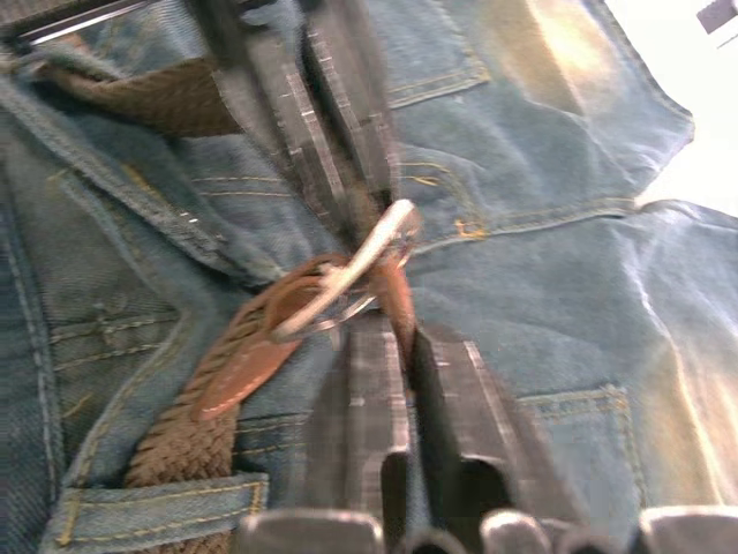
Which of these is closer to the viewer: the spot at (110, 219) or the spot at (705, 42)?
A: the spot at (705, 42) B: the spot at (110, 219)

B

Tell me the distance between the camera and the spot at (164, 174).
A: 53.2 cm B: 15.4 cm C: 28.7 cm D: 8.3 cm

B

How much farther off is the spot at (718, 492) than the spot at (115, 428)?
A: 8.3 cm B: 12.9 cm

B

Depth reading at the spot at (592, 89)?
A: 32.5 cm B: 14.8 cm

A

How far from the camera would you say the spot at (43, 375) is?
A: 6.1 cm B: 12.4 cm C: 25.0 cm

B

